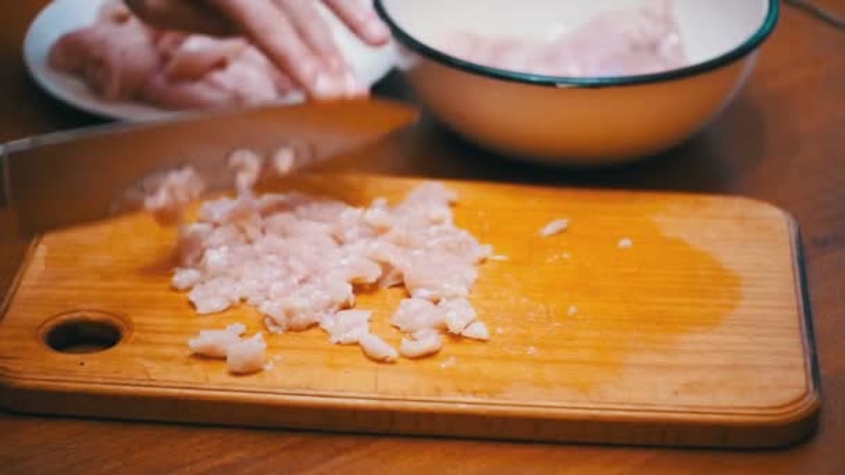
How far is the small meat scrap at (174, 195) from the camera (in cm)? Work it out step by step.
Edges: (193, 167), (152, 215)
Real size ≈ 2.7 cm
Size in the image = √((193 − 152)² + (215 − 167)²) = 63 px
Focal length ≈ 1640 px
Depth = focal length × real size / size in the image = 1640 × 2.7 / 63 = 70.3 cm
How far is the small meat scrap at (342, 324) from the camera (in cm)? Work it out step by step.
Edges: (319, 325), (369, 325)
Real size ≈ 1.9 cm
Size in the image = 369 − 319 = 50 px
Depth = focal length × real size / size in the image = 1640 × 1.9 / 50 = 62.3 cm
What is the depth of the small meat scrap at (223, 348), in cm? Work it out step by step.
Edges: (199, 332), (265, 365)
Real size ≈ 2.8 cm
Size in the image = √((265 − 199)² + (365 − 332)²) = 74 px
Depth = focal length × real size / size in the image = 1640 × 2.8 / 74 = 62.1 cm
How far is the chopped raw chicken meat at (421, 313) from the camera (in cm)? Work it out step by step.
Edges: (390, 317), (444, 317)
Real size ≈ 2.1 cm
Size in the image = 444 − 390 = 54 px
Depth = focal length × real size / size in the image = 1640 × 2.1 / 54 = 63.8 cm
